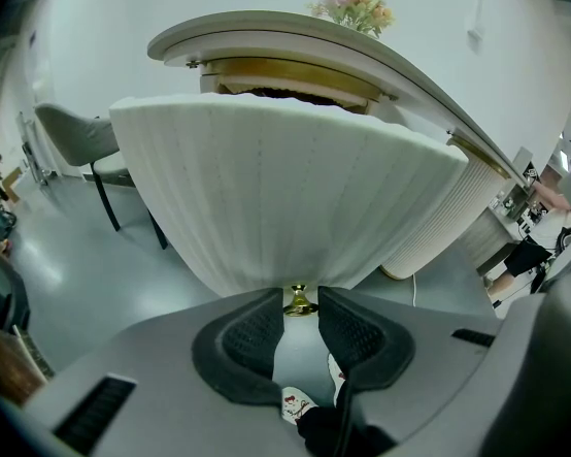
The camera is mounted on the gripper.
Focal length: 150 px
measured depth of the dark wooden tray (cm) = Can't see any dark wooden tray
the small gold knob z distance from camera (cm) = 10.6
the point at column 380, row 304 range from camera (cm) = 6.3
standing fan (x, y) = Not in this picture
